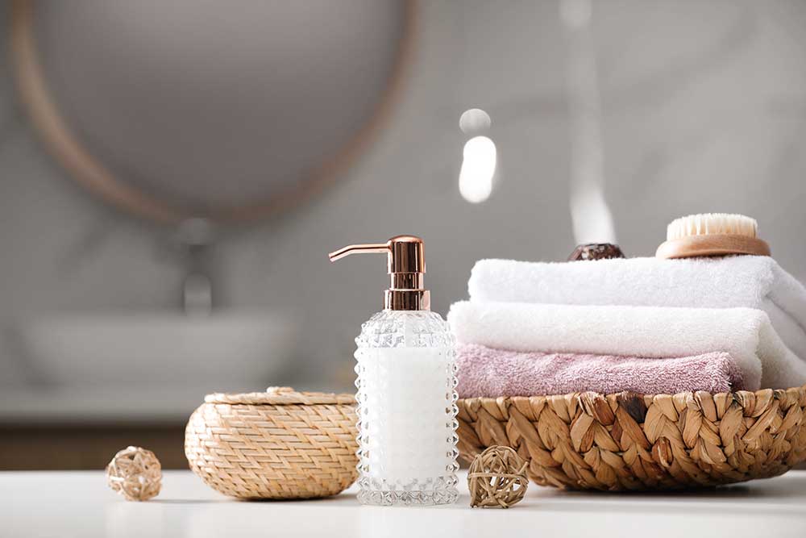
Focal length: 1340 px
- So how far away from us is the woven lidded box in this picture? (in mm)
- 957 millimeters
- How long is the basket lid seen at (280, 398) in reality? (in mm)
- 108 millimeters
- how far away is the folded pink towel seen at (589, 373) from the camera in this shot
(in mm)
- 1009 millimeters
- Check the length of the glass soap dispenser bottle seen at (405, 388). (in mm)
- 191 millimeters
- Next: overall length of the woven lidded box. (in mm)
- 125 millimeters
- I'm about to grab the glass soap dispenser bottle seen at (405, 388). How wide is it? (in mm)
- 69 millimeters
- What is the distance between the camera and the bath brush? (in mm)
- 1054 millimeters
